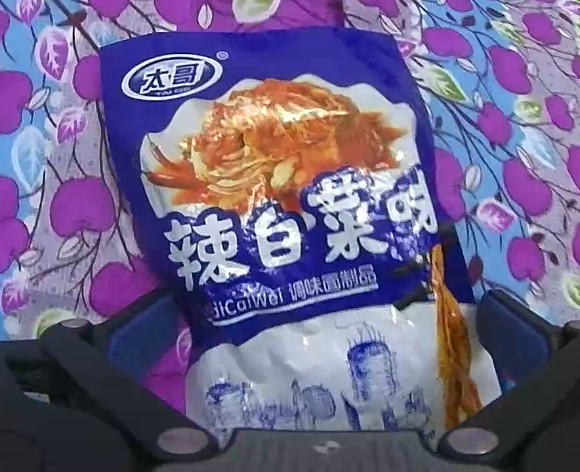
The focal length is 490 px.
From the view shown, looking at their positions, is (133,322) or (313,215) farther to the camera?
(313,215)

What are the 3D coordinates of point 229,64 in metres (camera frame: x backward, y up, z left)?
(-0.147, 0.053, 0.020)

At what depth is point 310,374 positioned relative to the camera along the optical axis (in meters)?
0.14

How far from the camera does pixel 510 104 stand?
0.605 feet

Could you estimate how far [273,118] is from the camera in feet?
0.46

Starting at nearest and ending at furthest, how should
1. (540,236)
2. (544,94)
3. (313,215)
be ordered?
(313,215)
(540,236)
(544,94)

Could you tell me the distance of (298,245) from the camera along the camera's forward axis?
138 millimetres

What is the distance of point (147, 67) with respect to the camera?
145 mm

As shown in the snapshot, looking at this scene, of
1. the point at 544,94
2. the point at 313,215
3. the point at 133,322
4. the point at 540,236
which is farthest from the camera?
the point at 544,94

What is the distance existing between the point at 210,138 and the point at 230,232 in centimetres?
2.8

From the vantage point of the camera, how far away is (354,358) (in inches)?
5.45

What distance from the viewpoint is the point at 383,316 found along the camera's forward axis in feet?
0.46

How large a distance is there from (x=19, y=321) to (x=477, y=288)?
0.15m

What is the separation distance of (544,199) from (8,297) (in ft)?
0.65

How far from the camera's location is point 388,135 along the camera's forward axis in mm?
145

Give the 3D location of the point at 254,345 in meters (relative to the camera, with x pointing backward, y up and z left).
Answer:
(-0.140, -0.032, 0.010)

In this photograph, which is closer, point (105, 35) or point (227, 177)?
point (227, 177)

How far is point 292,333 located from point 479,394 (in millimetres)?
66

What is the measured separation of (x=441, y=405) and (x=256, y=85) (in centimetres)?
11.3

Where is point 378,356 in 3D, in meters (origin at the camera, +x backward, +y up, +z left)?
(-0.139, -0.035, -0.025)

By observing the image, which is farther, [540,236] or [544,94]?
[544,94]

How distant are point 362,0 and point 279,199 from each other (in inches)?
3.62

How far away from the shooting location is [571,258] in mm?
169
